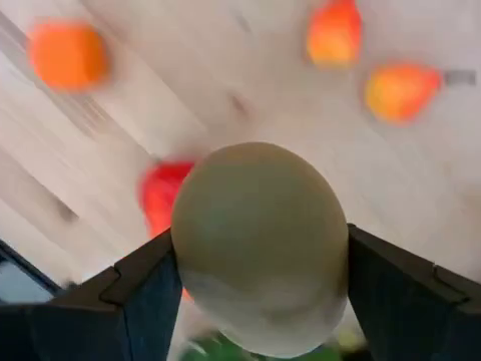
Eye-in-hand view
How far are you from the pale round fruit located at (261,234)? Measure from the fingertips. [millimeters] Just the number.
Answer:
27
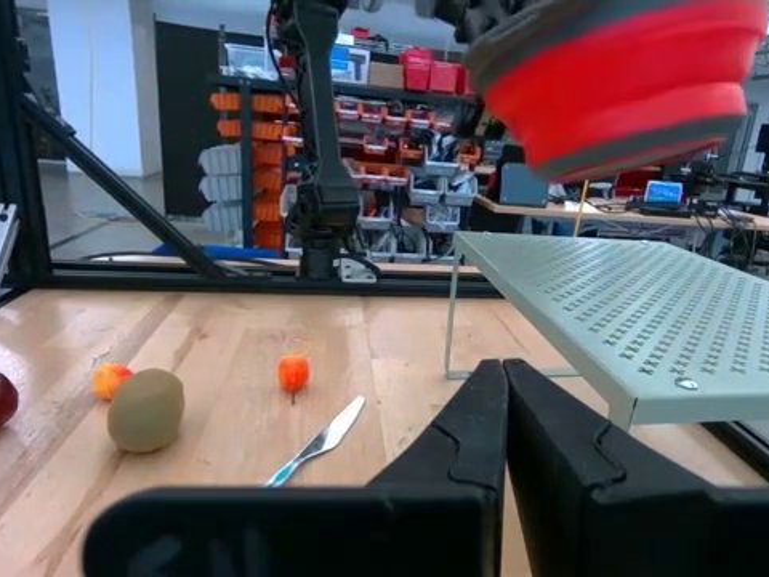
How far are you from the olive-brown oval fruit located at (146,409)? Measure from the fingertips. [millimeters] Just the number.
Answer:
347
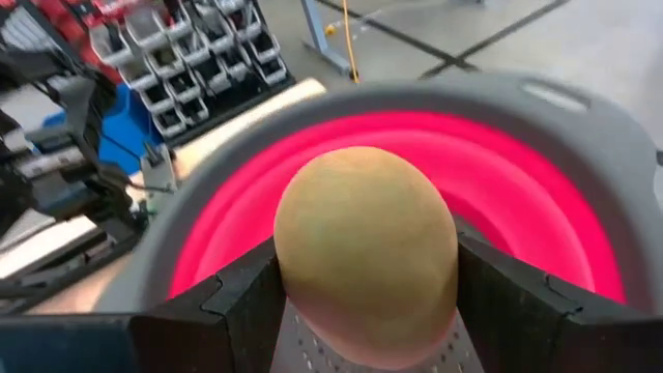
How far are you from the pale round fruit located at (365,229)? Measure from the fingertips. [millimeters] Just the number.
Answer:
31
